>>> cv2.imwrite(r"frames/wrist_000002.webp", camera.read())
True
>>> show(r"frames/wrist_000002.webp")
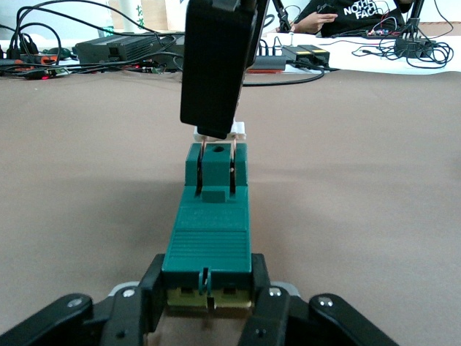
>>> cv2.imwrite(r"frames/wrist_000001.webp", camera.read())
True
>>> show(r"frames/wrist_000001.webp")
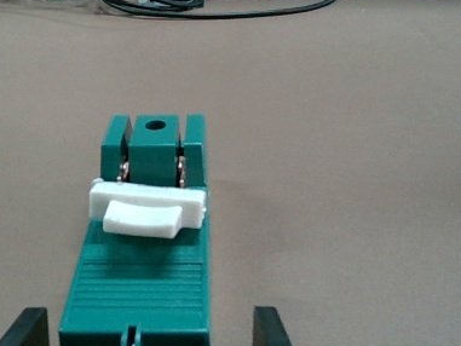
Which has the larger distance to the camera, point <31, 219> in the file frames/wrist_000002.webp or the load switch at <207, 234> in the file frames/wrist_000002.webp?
point <31, 219> in the file frames/wrist_000002.webp
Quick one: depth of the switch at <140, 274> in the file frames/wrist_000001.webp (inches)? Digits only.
5.8
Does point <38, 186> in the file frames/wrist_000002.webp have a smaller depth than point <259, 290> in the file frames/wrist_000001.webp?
No
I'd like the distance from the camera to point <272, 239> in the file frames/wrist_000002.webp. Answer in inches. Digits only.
7.4
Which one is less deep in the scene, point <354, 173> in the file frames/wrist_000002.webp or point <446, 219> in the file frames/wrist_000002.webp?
point <446, 219> in the file frames/wrist_000002.webp
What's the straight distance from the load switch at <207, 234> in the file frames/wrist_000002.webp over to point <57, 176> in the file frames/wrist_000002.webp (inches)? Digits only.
7.4
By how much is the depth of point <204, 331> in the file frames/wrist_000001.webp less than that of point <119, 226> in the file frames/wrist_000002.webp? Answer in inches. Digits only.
2.9
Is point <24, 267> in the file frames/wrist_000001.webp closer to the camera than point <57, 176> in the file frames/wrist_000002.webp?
Yes
